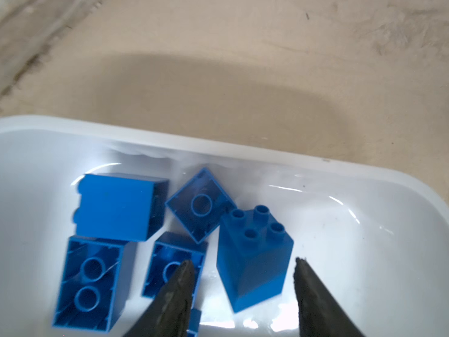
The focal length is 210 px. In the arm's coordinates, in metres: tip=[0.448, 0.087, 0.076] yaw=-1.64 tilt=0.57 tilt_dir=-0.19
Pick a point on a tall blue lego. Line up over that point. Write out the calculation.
Tall blue lego: at (254, 256)
Spot straight below the gripper: (245, 272)
Offset right in the picture ≈ 0.003 m
Offset up in the picture ≈ 0.008 m
Picture right, in the arm's axes = (cos(yaw), sin(yaw)) = (cos(-1.64), sin(-1.64)) = (-0.069, -0.998)
Picture up, in the arm's axes = (-sin(yaw), cos(yaw)) = (0.998, -0.069)
Move = offset right * picture right + offset up * picture up = 0.003 * (-0.069, -0.998) + 0.008 * (0.998, -0.069) = (0.008, -0.004) m
Target = tip + move = (0.448, 0.087) + (0.008, -0.004) = (0.456, 0.083) m
Distance to move = sqrt(0.008^2 + (-0.004)^2) = 0.009 m
Already lined up (within 0.02 m)? 0.009 < 0.02, so yes
